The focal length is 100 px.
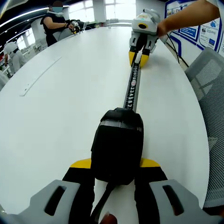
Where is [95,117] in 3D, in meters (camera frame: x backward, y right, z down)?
(-0.188, -0.033, 0.011)

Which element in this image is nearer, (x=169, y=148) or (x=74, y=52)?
(x=169, y=148)

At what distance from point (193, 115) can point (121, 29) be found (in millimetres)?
1321

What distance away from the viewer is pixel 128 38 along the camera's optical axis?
0.57 m

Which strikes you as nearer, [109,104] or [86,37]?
[109,104]

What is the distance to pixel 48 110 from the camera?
0.21m

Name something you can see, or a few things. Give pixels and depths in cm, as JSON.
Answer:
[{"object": "case", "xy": [117, 146], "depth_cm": 7.2}, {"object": "blade", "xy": [131, 87], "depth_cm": 22.3}]

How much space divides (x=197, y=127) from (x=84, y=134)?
237 millimetres

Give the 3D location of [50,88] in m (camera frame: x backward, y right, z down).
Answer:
(-0.261, -0.193, -0.072)

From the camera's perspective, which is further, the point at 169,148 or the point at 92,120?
the point at 92,120

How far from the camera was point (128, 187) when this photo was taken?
112 mm

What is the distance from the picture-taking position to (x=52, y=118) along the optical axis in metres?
0.19

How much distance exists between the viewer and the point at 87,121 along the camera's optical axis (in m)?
0.18

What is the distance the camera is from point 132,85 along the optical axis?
0.23 meters

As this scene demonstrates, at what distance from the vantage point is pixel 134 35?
9.51 inches

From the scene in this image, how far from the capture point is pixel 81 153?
149 millimetres

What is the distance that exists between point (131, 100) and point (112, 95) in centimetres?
4.6

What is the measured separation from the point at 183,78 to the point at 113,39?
0.53 metres
